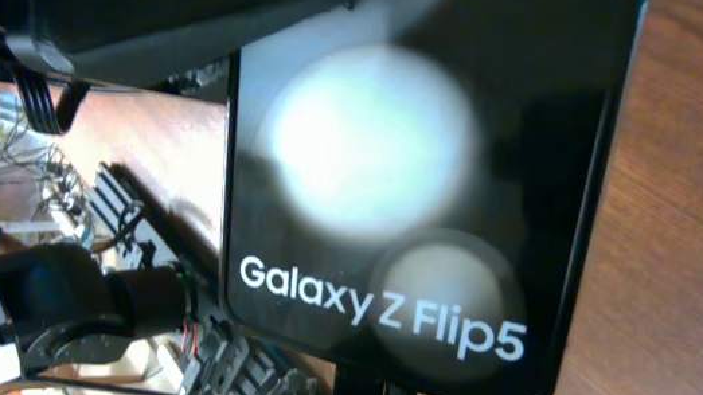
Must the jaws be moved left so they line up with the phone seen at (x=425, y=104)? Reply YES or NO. NO
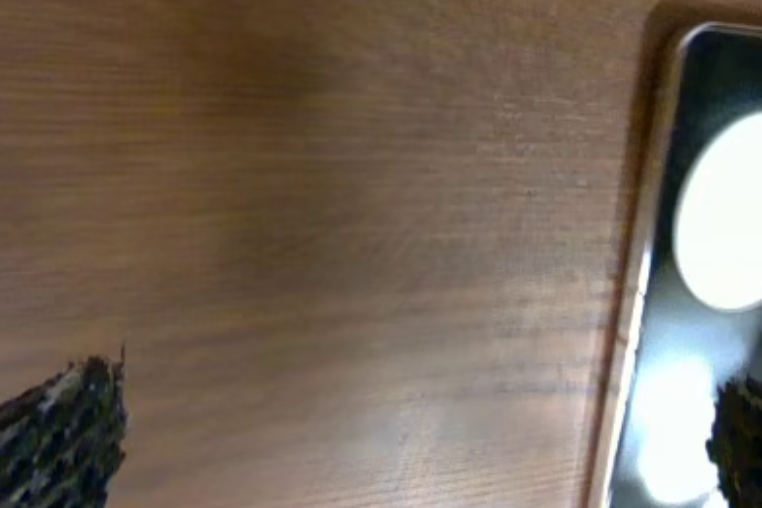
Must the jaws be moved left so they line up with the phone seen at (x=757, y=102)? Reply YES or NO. NO
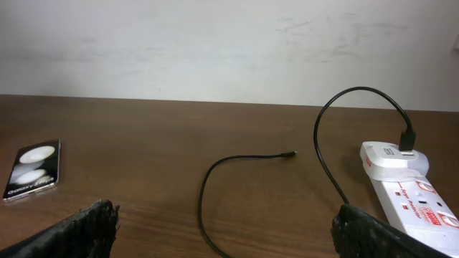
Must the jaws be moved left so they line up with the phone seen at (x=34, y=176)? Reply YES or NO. YES
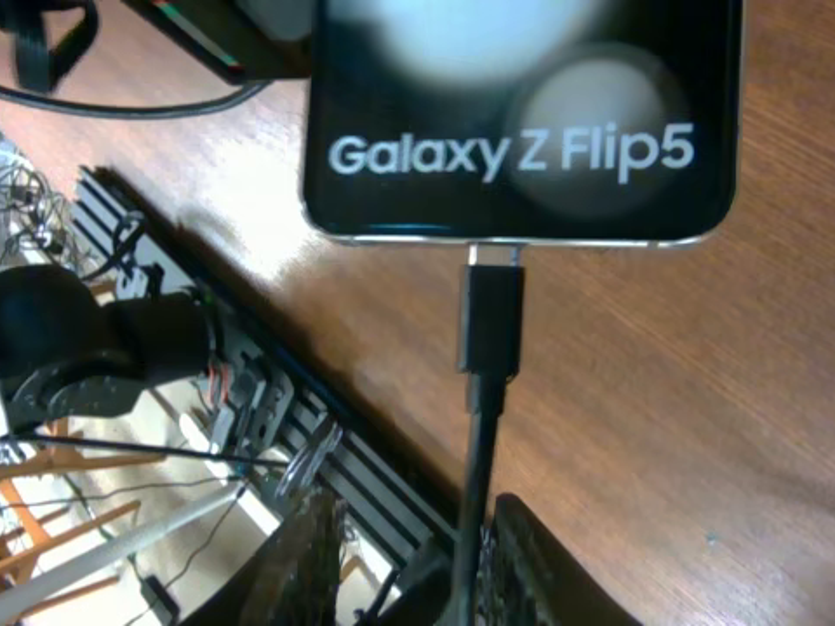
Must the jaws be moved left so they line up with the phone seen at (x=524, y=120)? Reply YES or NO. NO
